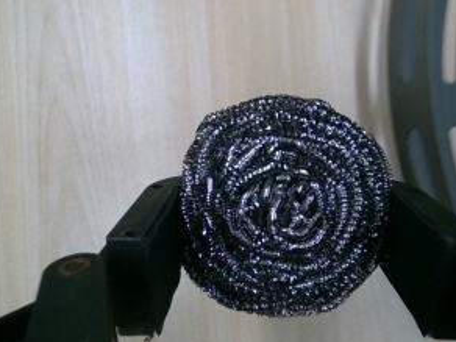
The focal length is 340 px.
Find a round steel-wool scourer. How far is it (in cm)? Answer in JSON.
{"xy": [286, 174], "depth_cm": 7.1}
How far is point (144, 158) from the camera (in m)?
0.171
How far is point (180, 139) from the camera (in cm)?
17.0
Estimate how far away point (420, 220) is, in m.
0.071
